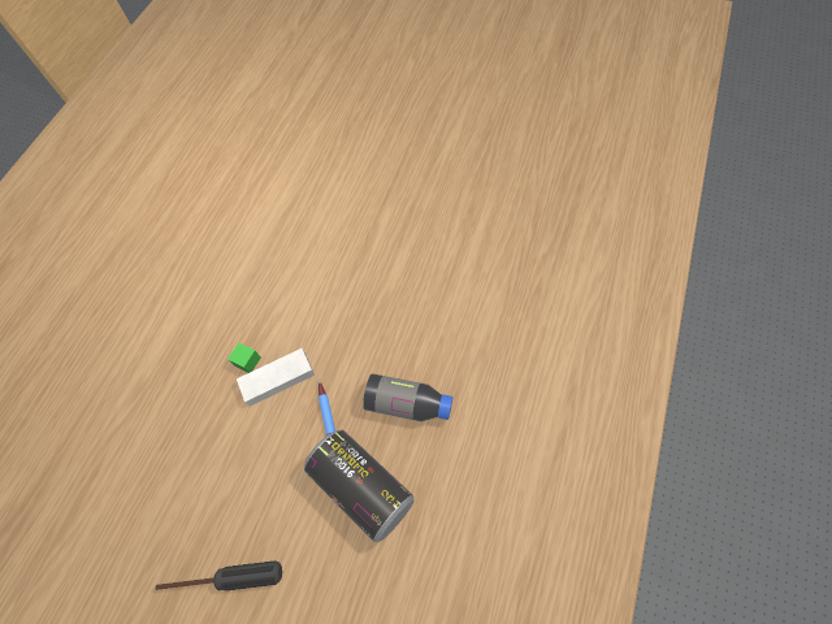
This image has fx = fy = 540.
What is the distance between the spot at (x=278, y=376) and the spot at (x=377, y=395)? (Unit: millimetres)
142 millimetres

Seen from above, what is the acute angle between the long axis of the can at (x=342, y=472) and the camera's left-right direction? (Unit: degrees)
42 degrees

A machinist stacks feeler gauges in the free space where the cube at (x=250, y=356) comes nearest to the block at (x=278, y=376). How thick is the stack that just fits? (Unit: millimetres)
8 millimetres

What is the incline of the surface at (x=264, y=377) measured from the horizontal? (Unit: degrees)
0 degrees

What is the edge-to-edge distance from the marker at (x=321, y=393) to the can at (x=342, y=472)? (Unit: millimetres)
5 millimetres

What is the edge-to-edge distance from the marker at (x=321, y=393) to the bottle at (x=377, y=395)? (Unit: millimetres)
44 millimetres

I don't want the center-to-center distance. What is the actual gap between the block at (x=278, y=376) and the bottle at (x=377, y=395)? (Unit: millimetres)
82 millimetres

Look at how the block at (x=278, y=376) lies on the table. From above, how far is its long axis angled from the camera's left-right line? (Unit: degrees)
27 degrees

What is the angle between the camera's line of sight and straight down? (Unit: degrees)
26 degrees

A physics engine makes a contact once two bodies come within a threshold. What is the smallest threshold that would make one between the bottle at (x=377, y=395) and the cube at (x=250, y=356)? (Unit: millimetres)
164 millimetres

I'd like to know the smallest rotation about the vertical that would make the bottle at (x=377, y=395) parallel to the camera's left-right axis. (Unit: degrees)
13 degrees

